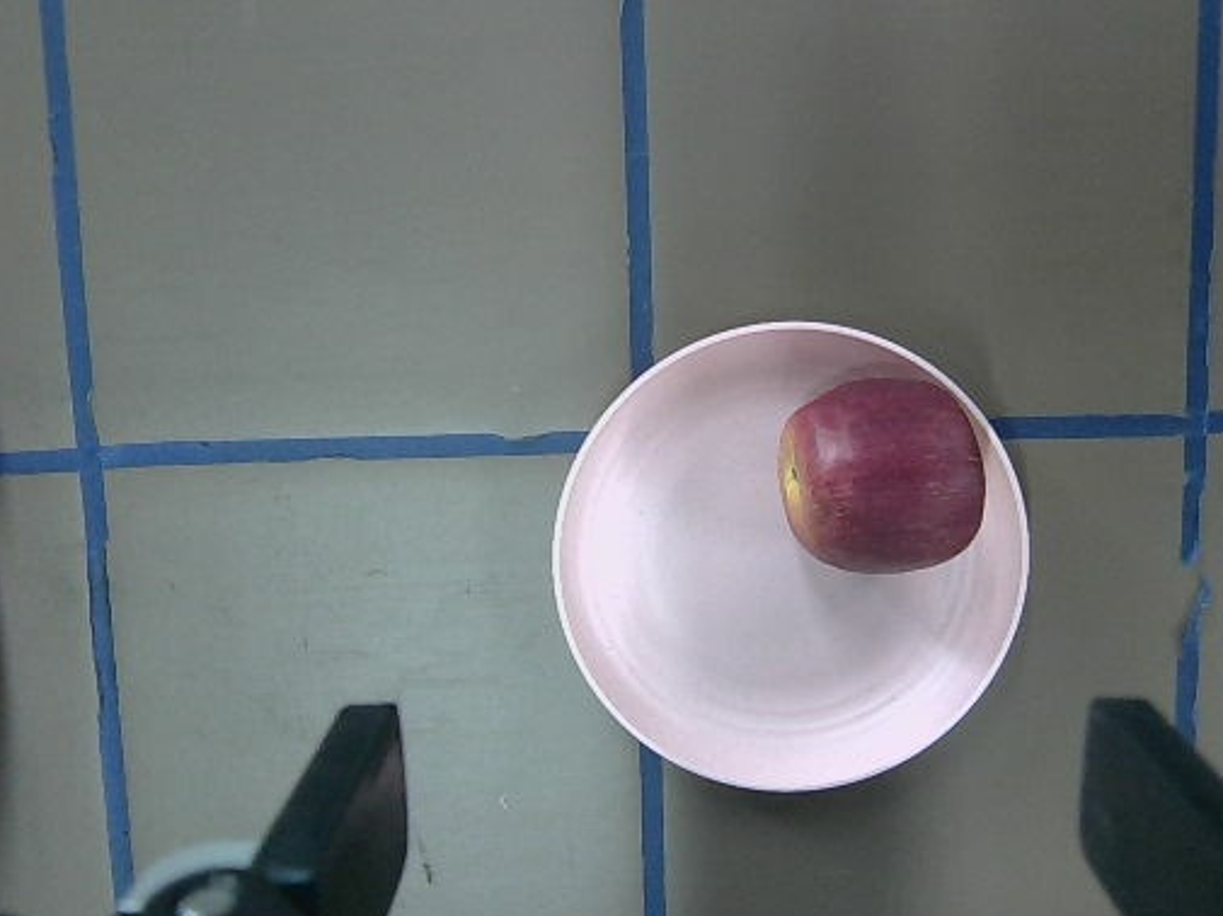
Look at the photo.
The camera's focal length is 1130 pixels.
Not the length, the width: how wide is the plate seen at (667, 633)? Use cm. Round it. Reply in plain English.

The width of the plate seen at (667, 633) is 20 centimeters.

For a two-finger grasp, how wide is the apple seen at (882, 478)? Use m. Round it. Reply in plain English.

Measured across, the apple seen at (882, 478) comes to 0.08 meters.

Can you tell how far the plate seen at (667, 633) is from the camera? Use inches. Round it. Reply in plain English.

The plate seen at (667, 633) has a depth from the camera of 19 inches.

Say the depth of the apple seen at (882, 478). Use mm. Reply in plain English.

The estimated depth of the apple seen at (882, 478) from the camera is 412 millimeters.

